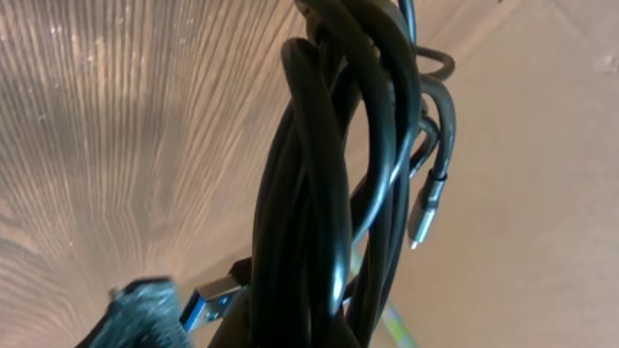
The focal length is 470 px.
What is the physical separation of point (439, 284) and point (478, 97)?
410 millimetres

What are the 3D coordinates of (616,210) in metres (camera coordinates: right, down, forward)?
(0.364, 0.043, 0.566)

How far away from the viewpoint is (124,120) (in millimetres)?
242

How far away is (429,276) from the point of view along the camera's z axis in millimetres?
917

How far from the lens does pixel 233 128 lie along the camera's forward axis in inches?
13.71

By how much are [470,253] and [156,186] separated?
1.952 feet

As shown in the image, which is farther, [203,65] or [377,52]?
[203,65]

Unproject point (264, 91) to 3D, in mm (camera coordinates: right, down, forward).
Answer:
(-31, -57, 320)

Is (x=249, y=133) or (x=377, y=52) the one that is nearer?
(x=377, y=52)

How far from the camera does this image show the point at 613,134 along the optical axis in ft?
1.730

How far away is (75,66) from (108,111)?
4.6 cm

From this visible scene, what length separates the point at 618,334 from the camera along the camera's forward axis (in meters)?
0.641

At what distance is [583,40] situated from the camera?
50.4 cm

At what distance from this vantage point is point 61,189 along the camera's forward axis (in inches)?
10.66

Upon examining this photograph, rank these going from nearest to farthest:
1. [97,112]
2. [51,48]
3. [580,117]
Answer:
[51,48] < [97,112] < [580,117]

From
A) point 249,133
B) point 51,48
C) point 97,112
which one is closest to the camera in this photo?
point 51,48

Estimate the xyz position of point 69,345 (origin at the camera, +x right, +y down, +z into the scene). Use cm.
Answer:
(-41.7, 29.9, 80.9)

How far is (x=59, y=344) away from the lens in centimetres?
74.3

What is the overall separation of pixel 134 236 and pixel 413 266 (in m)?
0.631

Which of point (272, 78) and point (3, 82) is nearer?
point (3, 82)

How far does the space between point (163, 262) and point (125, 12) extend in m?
0.531

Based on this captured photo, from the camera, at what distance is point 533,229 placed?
673mm

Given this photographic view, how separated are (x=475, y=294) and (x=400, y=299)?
0.232 metres
